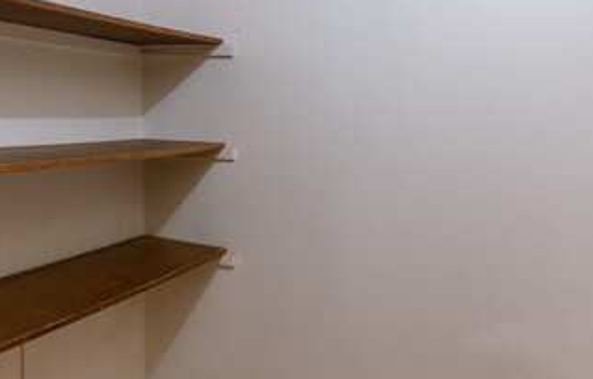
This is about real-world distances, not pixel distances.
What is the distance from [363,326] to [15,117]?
1228 mm

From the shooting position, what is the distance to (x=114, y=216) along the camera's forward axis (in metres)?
1.92

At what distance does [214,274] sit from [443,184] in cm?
88

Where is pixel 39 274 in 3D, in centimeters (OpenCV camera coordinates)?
(-77, 24, 161)

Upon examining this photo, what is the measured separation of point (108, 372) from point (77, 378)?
0.14 meters

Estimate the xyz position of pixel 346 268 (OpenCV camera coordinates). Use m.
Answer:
(0.16, 0.24, 1.71)

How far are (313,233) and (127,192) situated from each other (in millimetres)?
734

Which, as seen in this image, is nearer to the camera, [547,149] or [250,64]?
[547,149]

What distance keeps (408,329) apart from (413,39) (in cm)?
89

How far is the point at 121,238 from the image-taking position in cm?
197

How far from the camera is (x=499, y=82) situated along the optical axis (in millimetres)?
1453

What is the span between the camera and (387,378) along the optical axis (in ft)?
5.58

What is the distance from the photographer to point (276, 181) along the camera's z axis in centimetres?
178

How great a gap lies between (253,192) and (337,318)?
19.7 inches

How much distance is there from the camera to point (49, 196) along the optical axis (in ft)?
5.40

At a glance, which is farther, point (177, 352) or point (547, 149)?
point (177, 352)

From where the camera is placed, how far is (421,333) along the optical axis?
1639 millimetres

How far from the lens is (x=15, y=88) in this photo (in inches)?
59.4

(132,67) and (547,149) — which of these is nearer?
(547,149)

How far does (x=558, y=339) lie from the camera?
1483 mm

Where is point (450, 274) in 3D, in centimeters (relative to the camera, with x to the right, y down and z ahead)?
(46, 24, 158)
